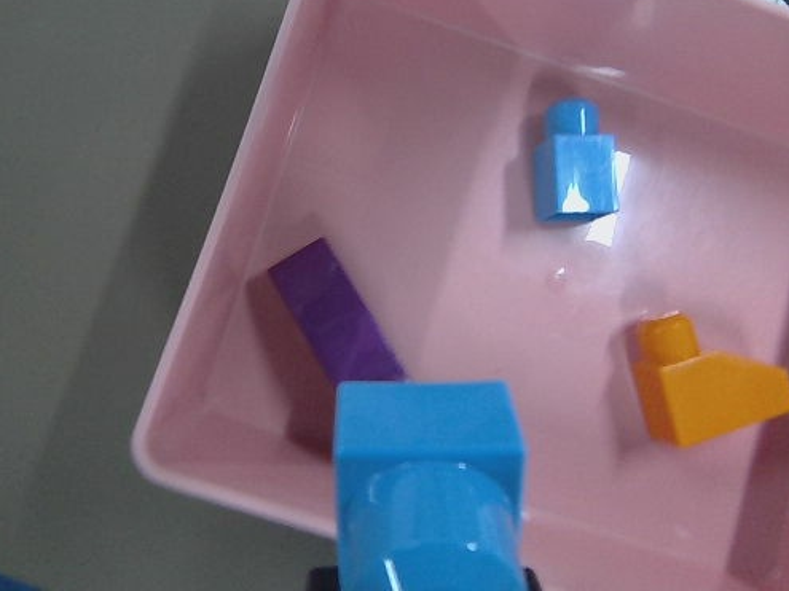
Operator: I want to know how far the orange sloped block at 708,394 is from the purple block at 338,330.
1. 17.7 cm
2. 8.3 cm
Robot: 1
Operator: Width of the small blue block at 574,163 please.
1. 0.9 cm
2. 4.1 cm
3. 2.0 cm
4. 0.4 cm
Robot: 2
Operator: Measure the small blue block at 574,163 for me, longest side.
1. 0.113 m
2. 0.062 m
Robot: 2
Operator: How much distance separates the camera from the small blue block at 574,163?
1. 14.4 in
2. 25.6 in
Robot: 1
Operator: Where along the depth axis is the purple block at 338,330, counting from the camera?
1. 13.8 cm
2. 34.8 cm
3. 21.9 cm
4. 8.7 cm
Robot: 2
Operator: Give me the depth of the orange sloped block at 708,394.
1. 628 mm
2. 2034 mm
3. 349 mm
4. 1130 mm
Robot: 3
